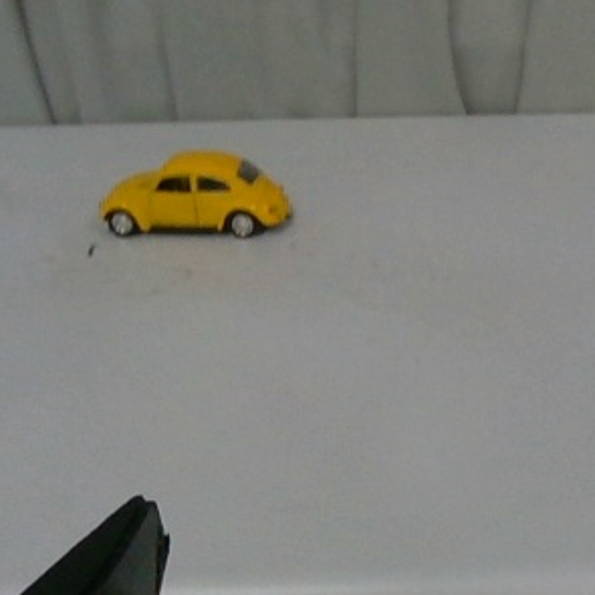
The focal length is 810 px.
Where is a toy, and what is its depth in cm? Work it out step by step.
Location: (204, 190)
Endpoints: (111, 193), (283, 193)
Size in the image = 283 - 111 = 172 px
Real size: about 11.0 cm
Distance = focal length * real size / size in the image = 810 * 11.0 / 172 = 51.8 cm
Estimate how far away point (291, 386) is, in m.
0.418
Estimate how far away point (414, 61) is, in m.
0.659
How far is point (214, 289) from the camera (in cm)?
48.9
